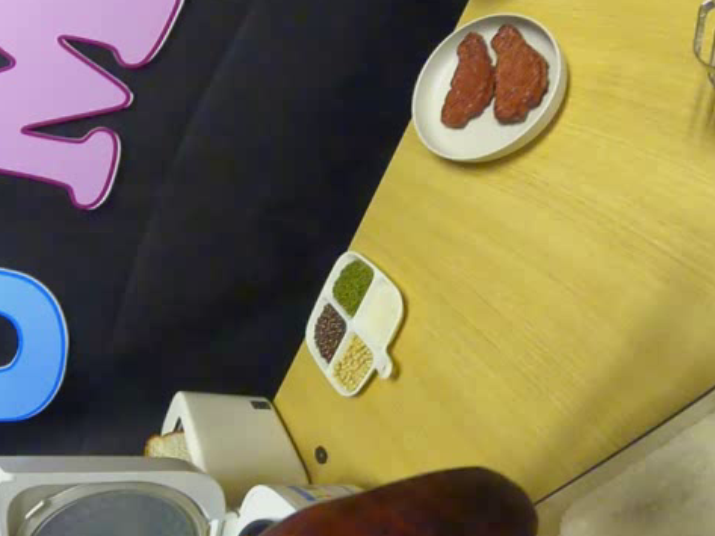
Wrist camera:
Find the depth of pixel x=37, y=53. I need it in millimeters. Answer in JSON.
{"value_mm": 443}
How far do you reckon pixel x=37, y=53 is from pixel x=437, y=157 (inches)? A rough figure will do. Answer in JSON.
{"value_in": 20}
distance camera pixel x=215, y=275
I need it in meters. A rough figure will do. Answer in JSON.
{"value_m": 0.68}
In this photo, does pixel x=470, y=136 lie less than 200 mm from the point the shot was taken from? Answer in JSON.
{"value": false}
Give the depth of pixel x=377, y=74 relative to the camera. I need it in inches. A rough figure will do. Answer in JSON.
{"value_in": 27}
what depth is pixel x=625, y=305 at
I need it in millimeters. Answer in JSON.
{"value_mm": 351}
